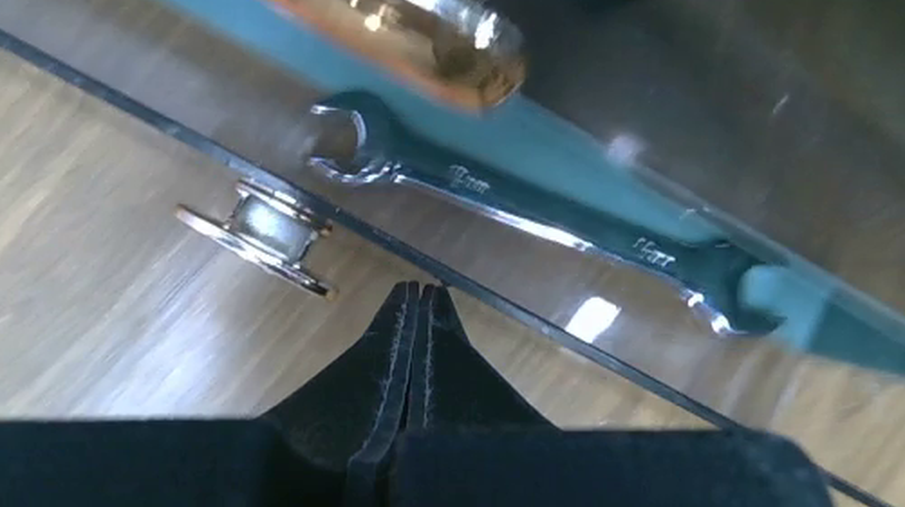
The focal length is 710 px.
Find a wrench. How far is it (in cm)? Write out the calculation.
Position in the image: (707, 271)
Endpoints: (356, 139), (740, 291)
Span in the image = √((740 - 356)² + (291 - 139)²) = 413 px
True span ≈ 12.6 cm
Depth = focal length · true span / span in the image = 710 · 12.6 / 413 = 21.7 cm
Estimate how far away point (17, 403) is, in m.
0.183
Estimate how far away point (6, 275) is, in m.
0.183
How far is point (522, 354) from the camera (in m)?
0.210
